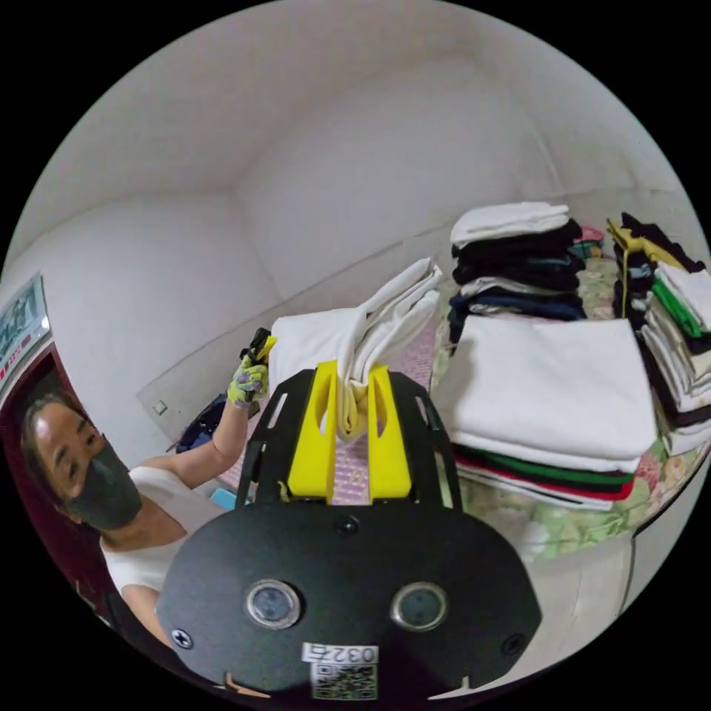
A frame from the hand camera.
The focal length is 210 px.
Question: Tell me if the spot at pixel <482, 264> is nearer to the camera than 100 centimeters.
Answer: yes

Question: Let me know the depth of the spot at pixel <460, 242>. (in cm) Tell me briefly.
Answer: Approximately 49.9 centimeters.

Question: What is the true 3D distance from the spot at pixel <482, 264> to the spot at pixel <460, 242> in cm? Tell me briefly.
Answer: Around 8.8 centimeters.

